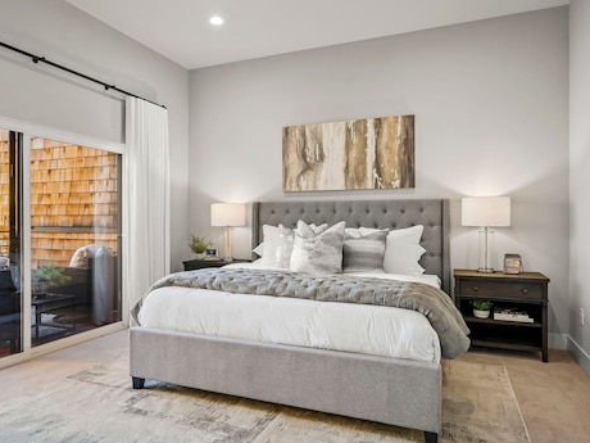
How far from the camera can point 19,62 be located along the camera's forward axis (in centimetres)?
324

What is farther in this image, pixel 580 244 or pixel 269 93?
pixel 269 93

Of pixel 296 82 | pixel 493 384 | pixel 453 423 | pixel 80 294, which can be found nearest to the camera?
pixel 453 423

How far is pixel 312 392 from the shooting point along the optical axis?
2353 mm

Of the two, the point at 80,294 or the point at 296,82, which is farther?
the point at 296,82

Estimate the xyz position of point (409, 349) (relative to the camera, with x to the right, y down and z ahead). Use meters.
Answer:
(0.60, 0.67, 2.19)

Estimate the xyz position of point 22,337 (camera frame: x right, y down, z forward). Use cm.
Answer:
(-226, 96, 334)

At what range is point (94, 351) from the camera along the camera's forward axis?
3609mm

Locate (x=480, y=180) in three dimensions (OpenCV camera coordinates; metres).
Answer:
(1.79, -0.40, 4.06)

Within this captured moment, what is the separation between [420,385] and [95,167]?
3.57 m

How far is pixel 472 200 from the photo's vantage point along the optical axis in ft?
12.2

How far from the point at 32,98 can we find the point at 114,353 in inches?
89.1

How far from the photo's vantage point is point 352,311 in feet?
7.66

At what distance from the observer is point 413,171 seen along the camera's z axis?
425 cm

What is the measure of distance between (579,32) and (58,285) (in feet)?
16.5

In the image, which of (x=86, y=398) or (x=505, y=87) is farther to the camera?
(x=505, y=87)

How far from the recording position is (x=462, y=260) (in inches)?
161

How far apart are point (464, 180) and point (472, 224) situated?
0.60m

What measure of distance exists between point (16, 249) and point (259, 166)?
2634 millimetres

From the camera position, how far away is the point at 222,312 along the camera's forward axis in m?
2.59

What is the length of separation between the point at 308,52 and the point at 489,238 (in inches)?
110

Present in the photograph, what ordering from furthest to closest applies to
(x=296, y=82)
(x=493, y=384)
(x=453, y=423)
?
(x=296, y=82), (x=493, y=384), (x=453, y=423)

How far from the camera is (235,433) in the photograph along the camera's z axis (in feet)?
7.35
